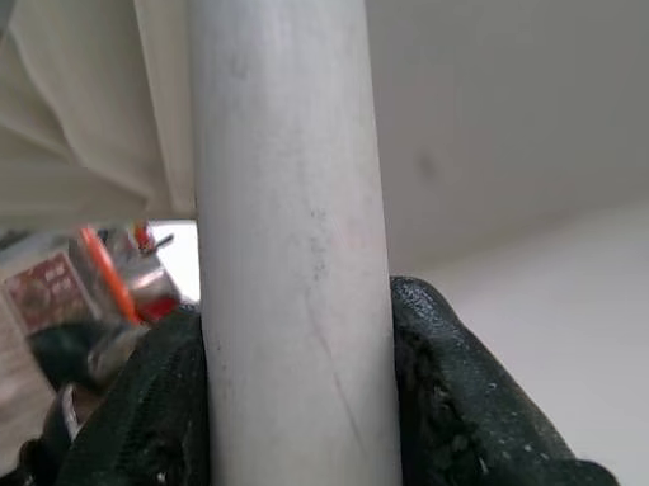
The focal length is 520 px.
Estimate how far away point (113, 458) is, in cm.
6.2
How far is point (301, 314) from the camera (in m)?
0.07
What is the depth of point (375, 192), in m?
0.08
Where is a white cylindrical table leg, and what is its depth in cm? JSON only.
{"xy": [296, 307], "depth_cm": 7.0}
